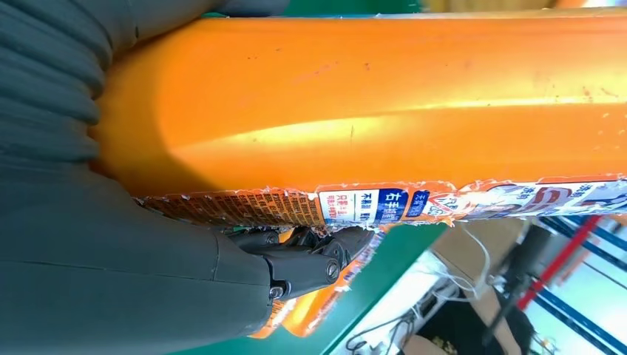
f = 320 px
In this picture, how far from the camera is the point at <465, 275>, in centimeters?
Depth: 72.1 cm.
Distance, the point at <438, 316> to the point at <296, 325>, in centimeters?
Around 75.2 cm.
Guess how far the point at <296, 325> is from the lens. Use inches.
Looks like 16.5 in.
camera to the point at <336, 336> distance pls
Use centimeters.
Roughly 69.1 cm.
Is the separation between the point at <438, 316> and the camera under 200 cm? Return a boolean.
True
